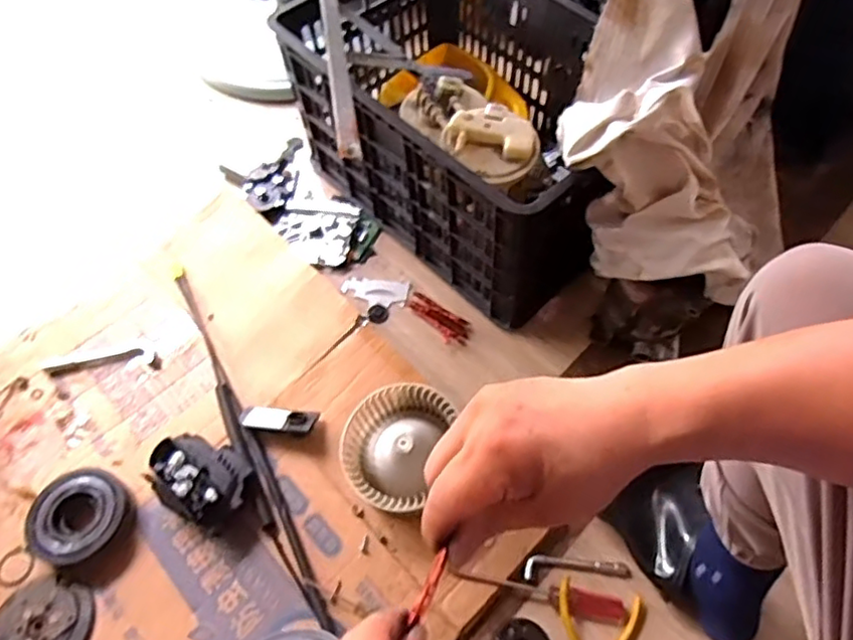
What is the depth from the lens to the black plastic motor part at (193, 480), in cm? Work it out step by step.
Opposite edges: (147, 477), (251, 477)
Actual size across the view ≈ 12.1 cm
Apparent size = 251 - 147 = 104 px
Focal length ≈ 640 px
Distance = focal length · actual size / apparent size = 640 · 12.1 / 104 = 74.5 cm
